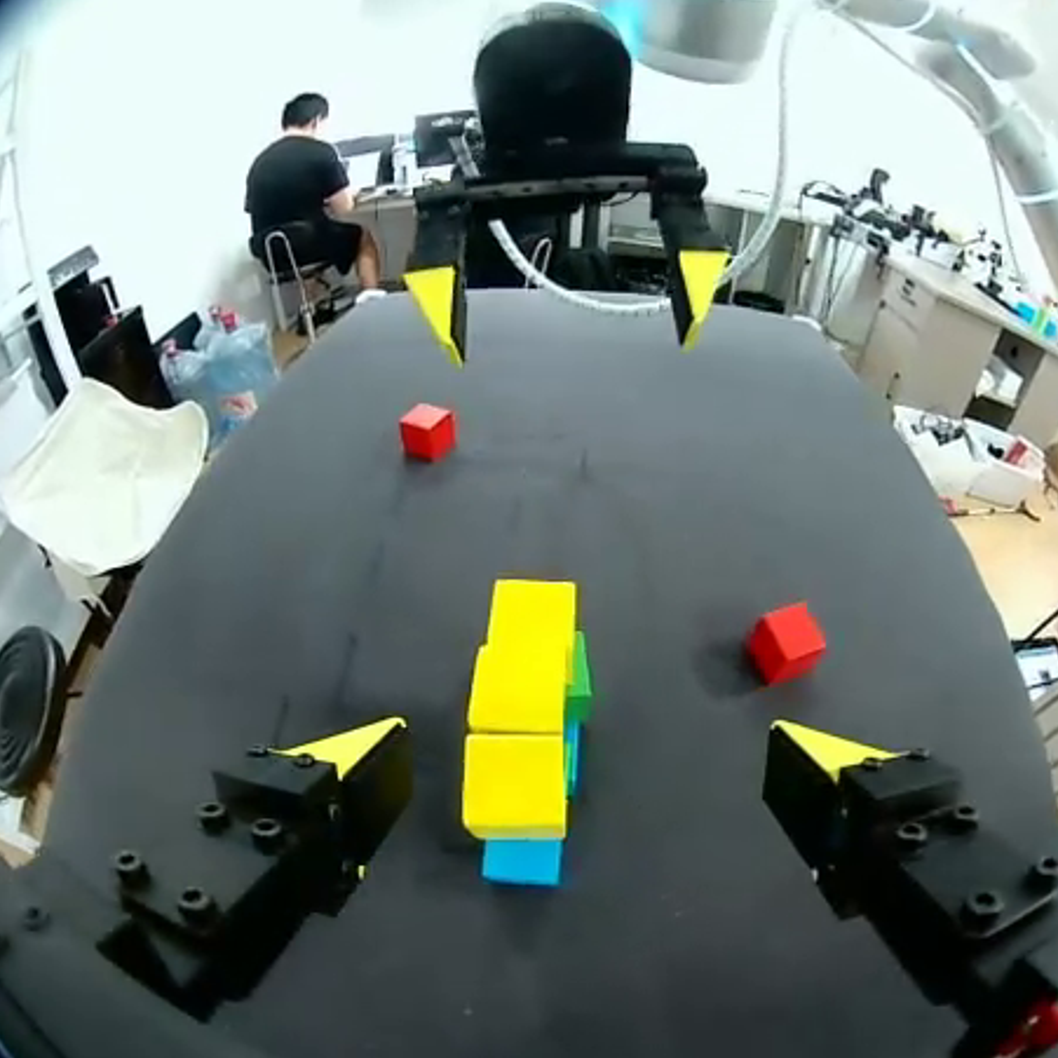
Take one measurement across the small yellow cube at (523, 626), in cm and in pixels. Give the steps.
True size ≈ 3.1 cm
Opposite edges: (488, 624), (572, 631)
Size in the image = sqrt((572 - 488)^2 + (631 - 624)^2) = 84 px
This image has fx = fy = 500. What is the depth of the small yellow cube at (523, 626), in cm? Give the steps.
Depth = focal length * true size / size in the image = 500 * 3.1 / 84 = 18.5 cm
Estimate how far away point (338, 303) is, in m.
2.429
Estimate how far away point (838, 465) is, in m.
0.401
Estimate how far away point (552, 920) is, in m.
0.173
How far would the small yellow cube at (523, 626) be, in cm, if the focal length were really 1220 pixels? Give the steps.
Depth = focal length * true size / size in the image = 1220 * 3.1 / 84 = 45.0 cm
